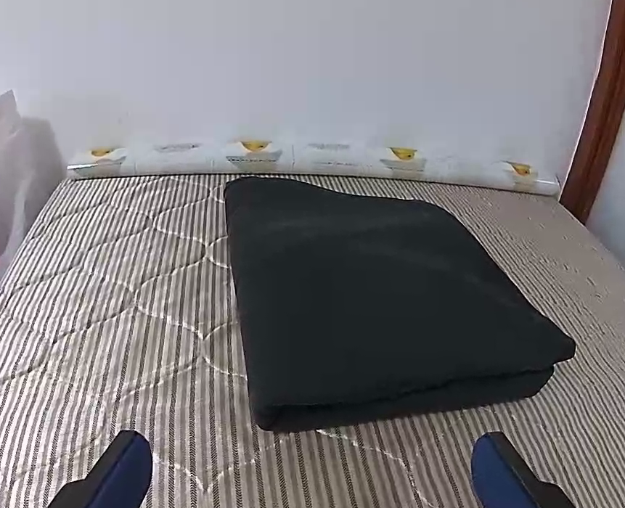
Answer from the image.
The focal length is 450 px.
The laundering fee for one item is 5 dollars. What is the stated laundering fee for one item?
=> The stated laundering fee is 5 dollars.
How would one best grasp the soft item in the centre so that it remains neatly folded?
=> Grip all layers together, gently.
Say the depth of pixel (585, 338). (Unit: centimeters) A rough figure will do.
=> 44 centimeters
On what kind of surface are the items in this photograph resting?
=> A striped, quilted mattress-like surface.
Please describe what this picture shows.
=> A folded dark cloth item lies on a striped, quilted surface, with a long white roll bearing yellow markings behind it against a pale wall and two dark blue gripper fingers at the lower edge.
